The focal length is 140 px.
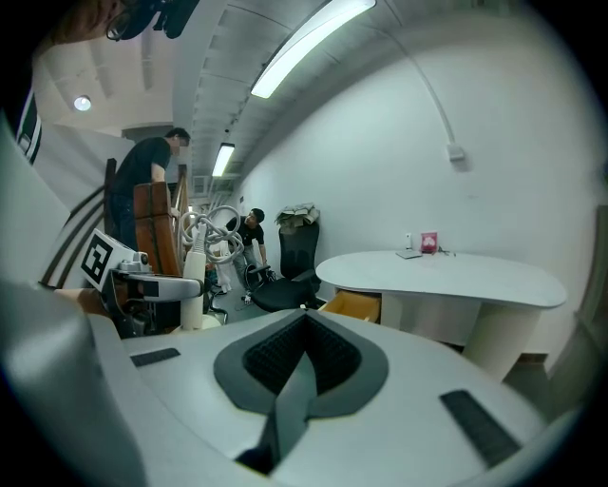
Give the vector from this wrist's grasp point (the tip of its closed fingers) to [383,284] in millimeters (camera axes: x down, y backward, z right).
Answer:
(106, -382, 296)

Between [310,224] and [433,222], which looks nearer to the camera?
[433,222]

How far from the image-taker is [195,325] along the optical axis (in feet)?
0.513

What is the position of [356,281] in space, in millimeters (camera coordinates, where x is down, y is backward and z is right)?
(160, -563, 209)

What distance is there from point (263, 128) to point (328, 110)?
1.297 m

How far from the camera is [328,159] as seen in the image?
1.197m

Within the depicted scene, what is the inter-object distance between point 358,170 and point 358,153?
136 mm

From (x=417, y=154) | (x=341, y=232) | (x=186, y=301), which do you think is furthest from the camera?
(x=341, y=232)

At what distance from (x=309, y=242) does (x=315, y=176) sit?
2.152 feet

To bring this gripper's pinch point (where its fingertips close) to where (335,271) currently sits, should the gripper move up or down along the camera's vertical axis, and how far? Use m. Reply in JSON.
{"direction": "down", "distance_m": 0.094}

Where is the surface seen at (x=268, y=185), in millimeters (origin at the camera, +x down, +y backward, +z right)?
(-889, -2119, -580)

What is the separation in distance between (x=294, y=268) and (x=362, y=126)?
4.530 ft

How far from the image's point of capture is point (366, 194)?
3.305 ft

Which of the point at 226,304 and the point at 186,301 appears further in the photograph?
the point at 226,304

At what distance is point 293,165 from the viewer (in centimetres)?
159.3

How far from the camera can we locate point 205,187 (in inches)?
130.85

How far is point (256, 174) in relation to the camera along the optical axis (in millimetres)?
2430

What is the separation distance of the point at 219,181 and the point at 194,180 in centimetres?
67.4

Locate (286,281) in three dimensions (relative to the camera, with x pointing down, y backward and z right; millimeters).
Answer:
(383, -1384, -189)

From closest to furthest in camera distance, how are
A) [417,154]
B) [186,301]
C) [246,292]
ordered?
[186,301] < [417,154] < [246,292]

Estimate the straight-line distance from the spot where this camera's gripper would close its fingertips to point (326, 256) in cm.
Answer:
133.9

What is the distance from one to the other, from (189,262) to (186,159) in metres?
2.776

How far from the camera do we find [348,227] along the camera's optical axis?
1.182m

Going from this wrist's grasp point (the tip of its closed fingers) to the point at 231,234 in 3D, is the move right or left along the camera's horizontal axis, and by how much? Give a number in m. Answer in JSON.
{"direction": "left", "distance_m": 0.128}

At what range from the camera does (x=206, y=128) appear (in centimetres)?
150.2

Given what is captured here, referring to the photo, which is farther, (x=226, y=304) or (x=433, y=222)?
(x=226, y=304)

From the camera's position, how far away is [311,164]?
53.90 inches
